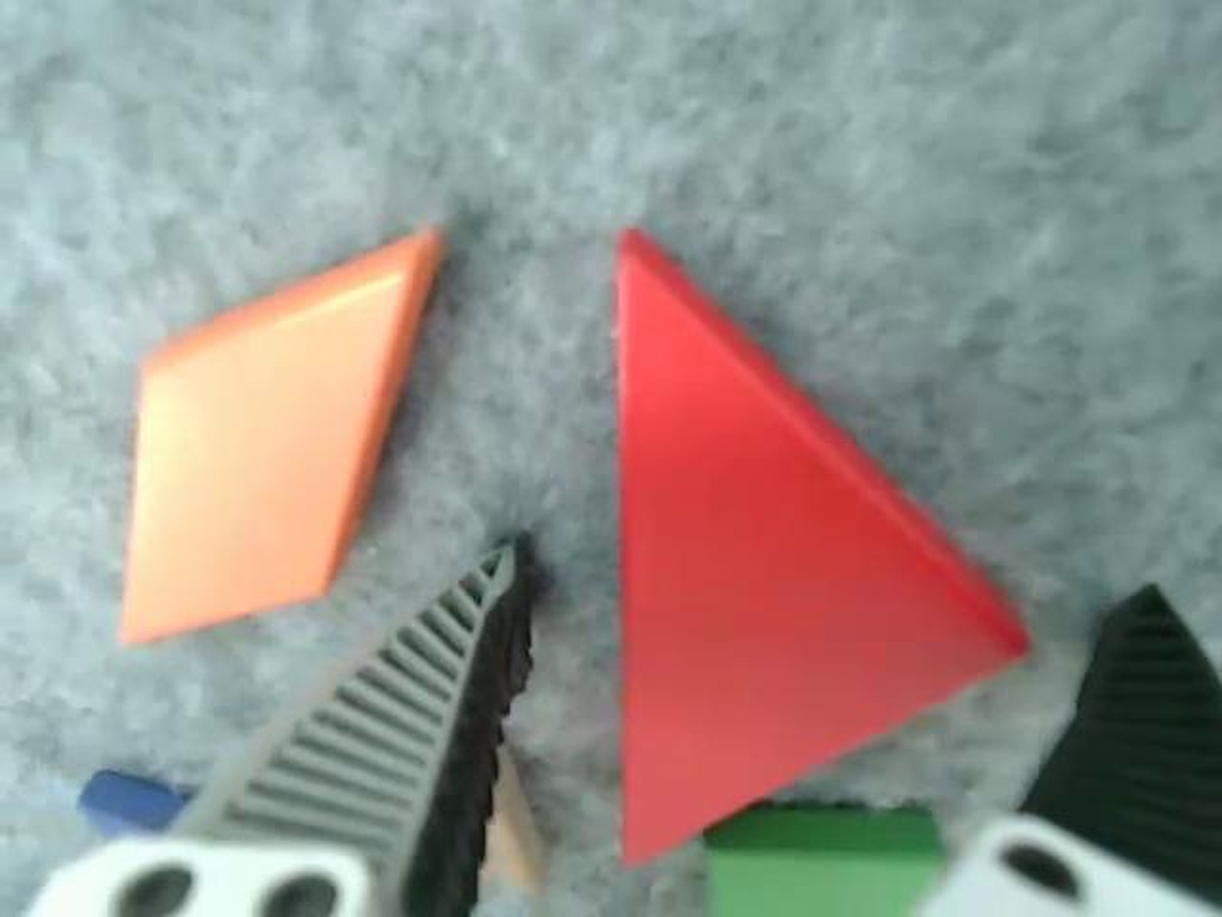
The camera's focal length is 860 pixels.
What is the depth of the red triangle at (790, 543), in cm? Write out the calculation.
True span ~ 3.7 cm
Edge pixels: (621, 546), (953, 542)
Span in the image = sqrt((953 - 621)**2 + (546 - 542)**2) = 332 px
Depth = focal length * true span / span in the image = 860 * 3.7 / 332 = 9.6 cm
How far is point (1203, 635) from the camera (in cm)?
10.8
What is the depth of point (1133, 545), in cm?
10.1
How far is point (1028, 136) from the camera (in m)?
0.078
